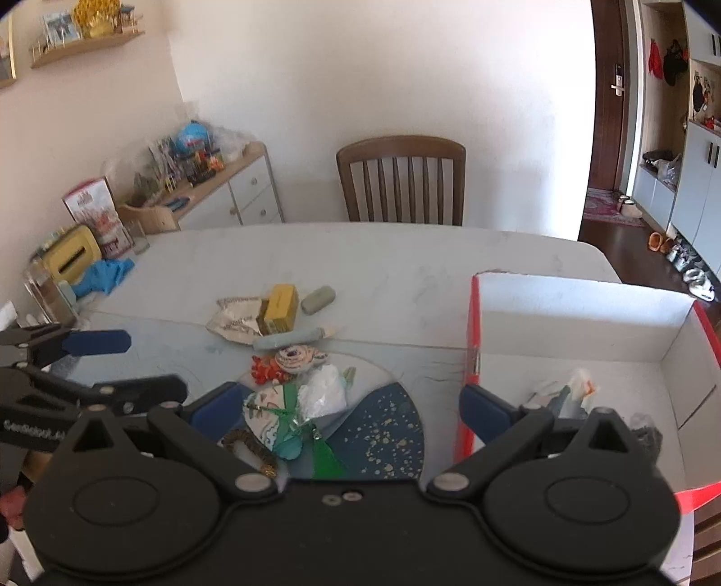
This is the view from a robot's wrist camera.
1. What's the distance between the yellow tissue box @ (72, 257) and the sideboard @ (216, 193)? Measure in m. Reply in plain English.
The distance from the yellow tissue box @ (72, 257) to the sideboard @ (216, 193) is 0.503m.
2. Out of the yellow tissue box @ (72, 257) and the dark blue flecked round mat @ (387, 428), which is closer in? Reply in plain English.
For the yellow tissue box @ (72, 257) versus the dark blue flecked round mat @ (387, 428), closer to the camera is the dark blue flecked round mat.
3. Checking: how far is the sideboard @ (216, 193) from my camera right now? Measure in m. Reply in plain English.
The distance from the camera to the sideboard @ (216, 193) is 0.972m.
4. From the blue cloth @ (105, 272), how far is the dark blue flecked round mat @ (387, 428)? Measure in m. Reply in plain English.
The vector from the blue cloth @ (105, 272) to the dark blue flecked round mat @ (387, 428) has a length of 0.708m.
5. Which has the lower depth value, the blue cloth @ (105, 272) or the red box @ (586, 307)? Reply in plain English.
Between the blue cloth @ (105, 272) and the red box @ (586, 307), the one more in the foreground is the red box.
